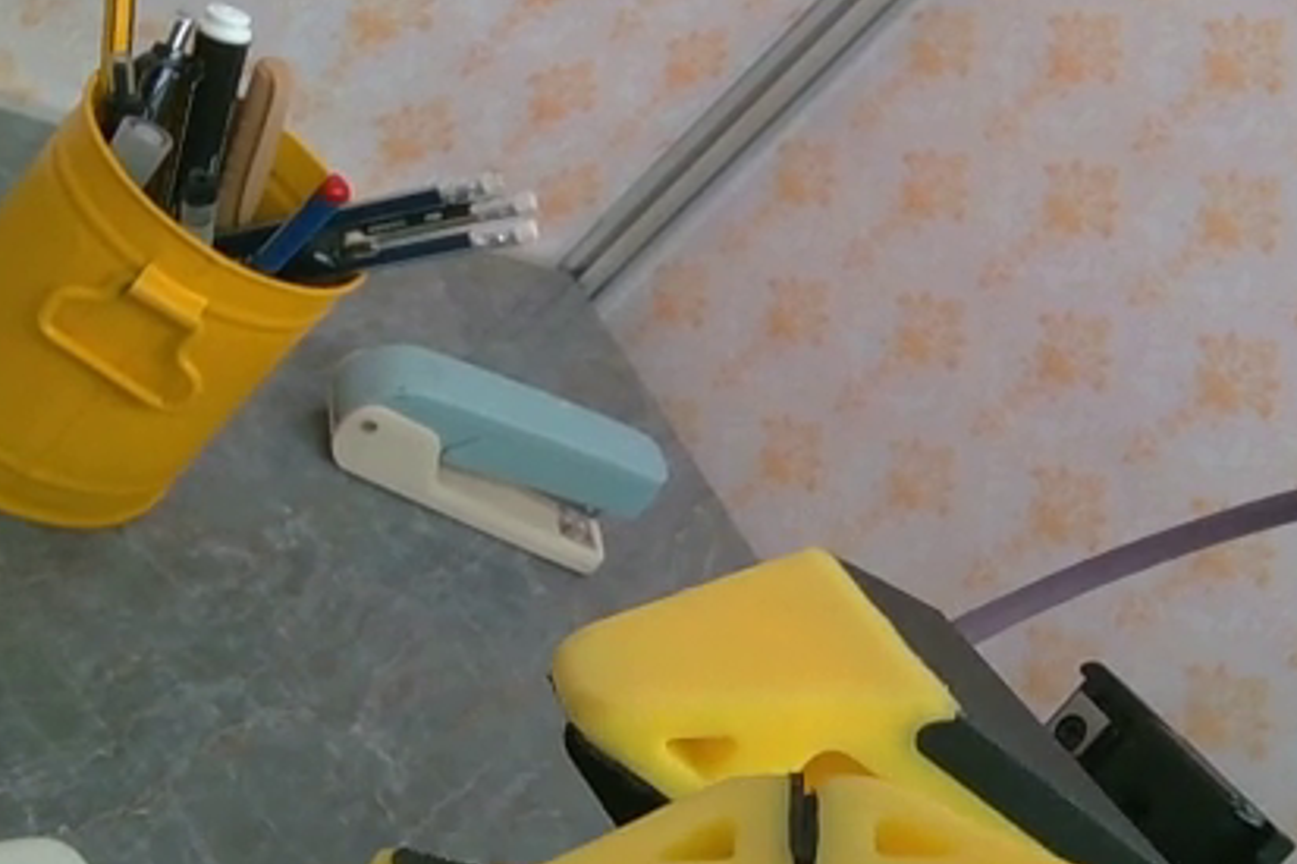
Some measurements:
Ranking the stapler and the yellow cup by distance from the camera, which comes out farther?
stapler
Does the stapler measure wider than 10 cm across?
Nope
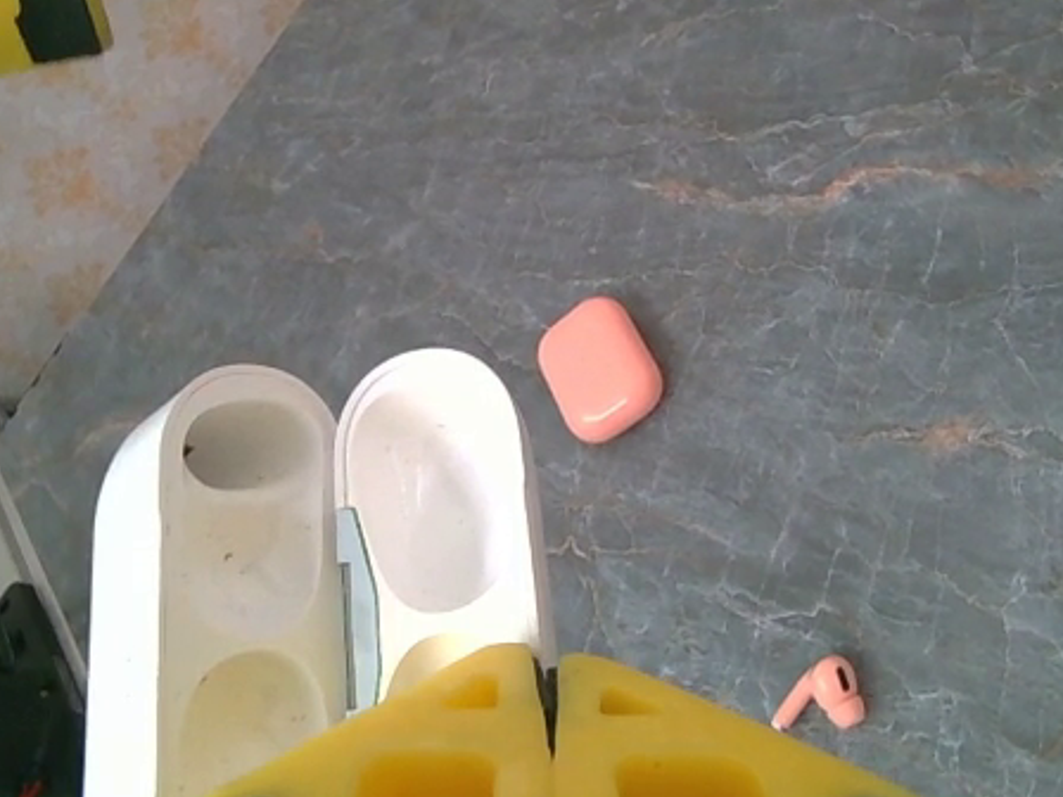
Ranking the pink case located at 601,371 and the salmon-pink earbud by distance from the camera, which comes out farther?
pink case
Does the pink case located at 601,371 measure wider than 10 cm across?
Nope
